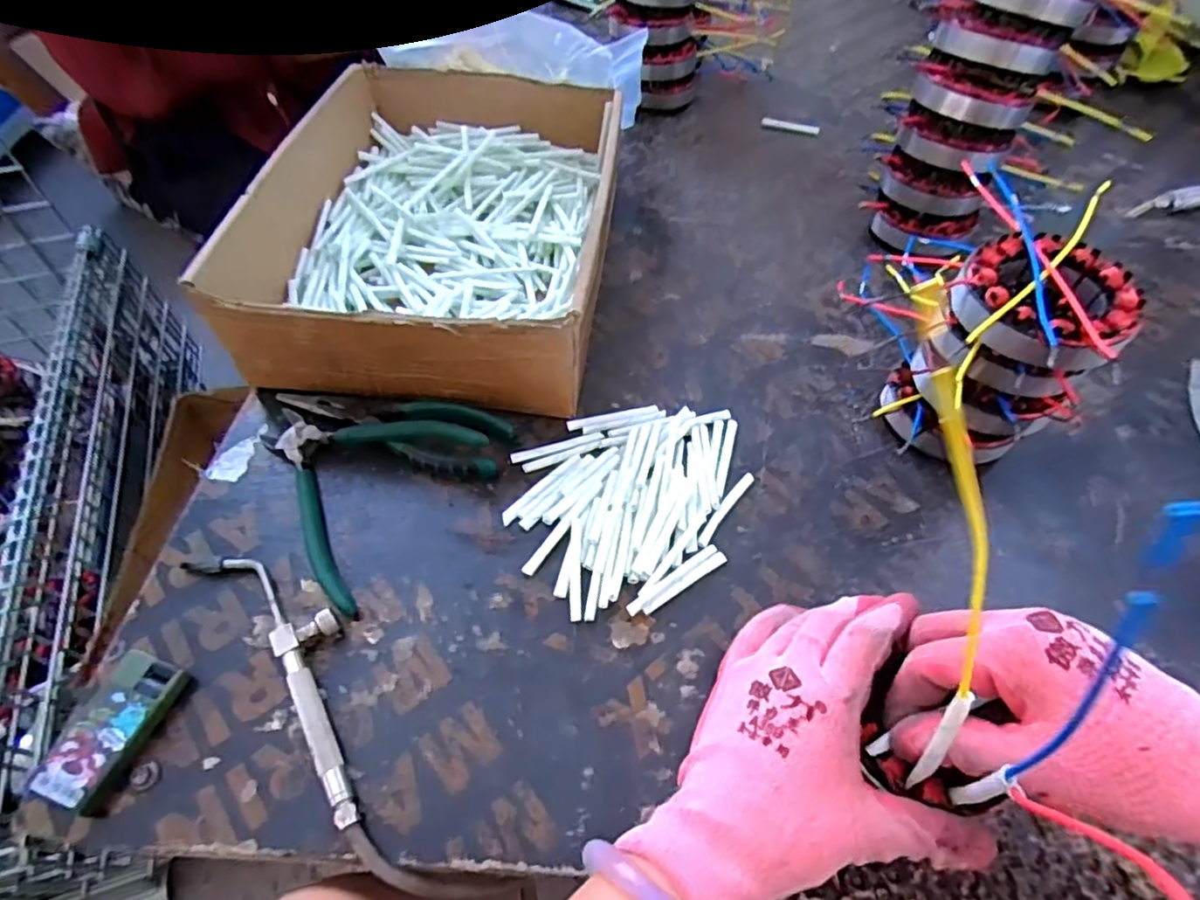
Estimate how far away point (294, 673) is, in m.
0.32
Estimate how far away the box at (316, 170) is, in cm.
49.2
